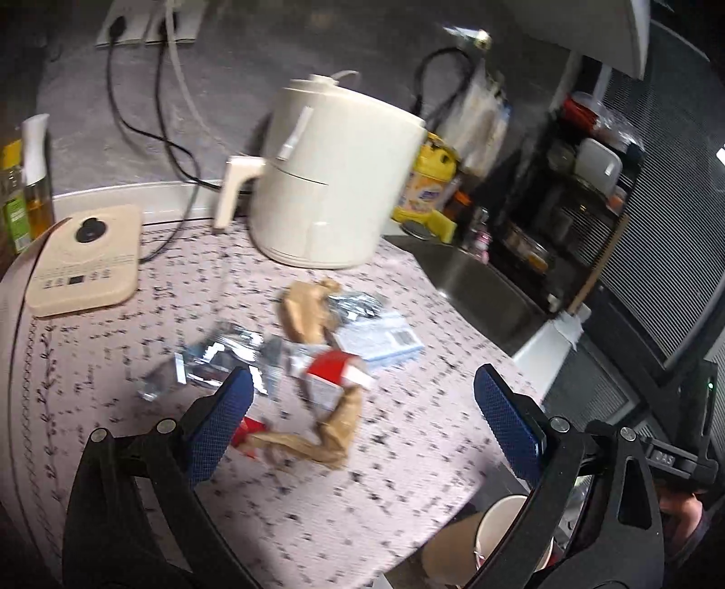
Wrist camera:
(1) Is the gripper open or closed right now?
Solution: The gripper is open, with its two fingers spread wide apart.
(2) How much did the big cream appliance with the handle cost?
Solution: The photo doesn't show what it cost, so I can't tell.
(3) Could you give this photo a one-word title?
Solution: Clutter
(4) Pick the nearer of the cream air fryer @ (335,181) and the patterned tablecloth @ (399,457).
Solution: The patterned tablecloth.
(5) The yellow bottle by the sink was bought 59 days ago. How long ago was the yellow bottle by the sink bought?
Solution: 59 days ago
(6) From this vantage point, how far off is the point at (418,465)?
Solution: ~22.0 cm.
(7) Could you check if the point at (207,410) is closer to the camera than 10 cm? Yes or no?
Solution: Yes.
